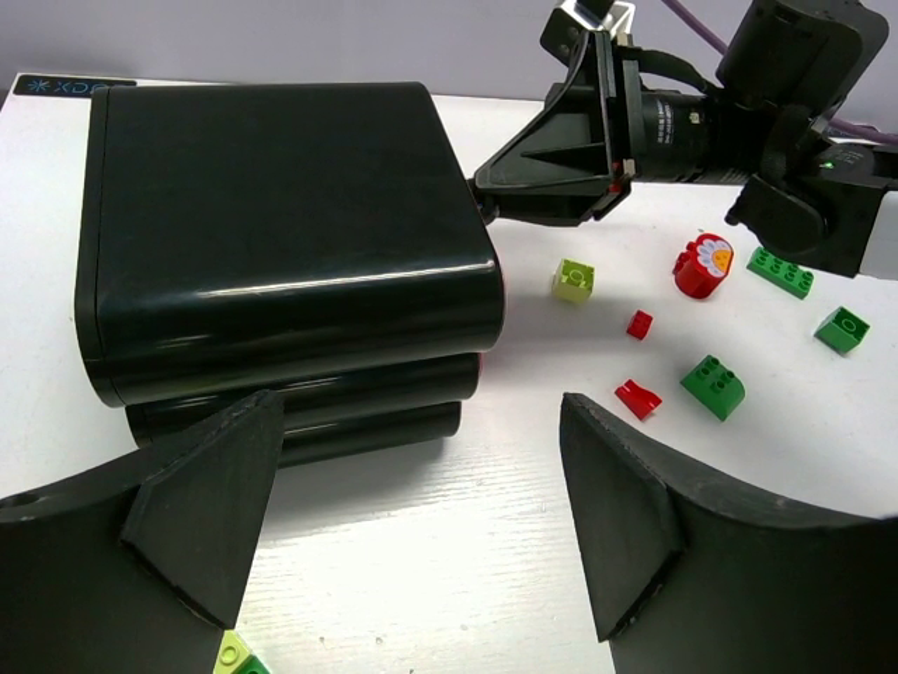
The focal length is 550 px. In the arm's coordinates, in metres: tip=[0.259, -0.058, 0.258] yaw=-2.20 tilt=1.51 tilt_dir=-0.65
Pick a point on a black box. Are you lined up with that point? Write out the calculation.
Black box: at (281, 212)
Where the gripper would land, going straight down: (361, 594)
Error right in the picture ≈ -0.062 m
Error up in the picture ≈ 0.135 m
Picture right, in the arm's axes = (cos(yaw), sin(yaw)) = (cos(-2.20), sin(-2.20)) = (-0.589, -0.808)
Picture up, in the arm's axes = (-sin(yaw), cos(yaw)) = (0.808, -0.589)
Move = error right × picture right + error up × picture up = -0.062 × (-0.589, -0.808) + 0.135 × (0.808, -0.589) = (0.146, -0.029) m
New position = tip + move = (0.259, -0.058) + (0.146, -0.029) = (0.405, -0.087) m
Distance to move = √(0.146² + (-0.029)²) = 0.149 m
Lined up (within 0.02 m)? 0.149 ≥ 0.02, so no
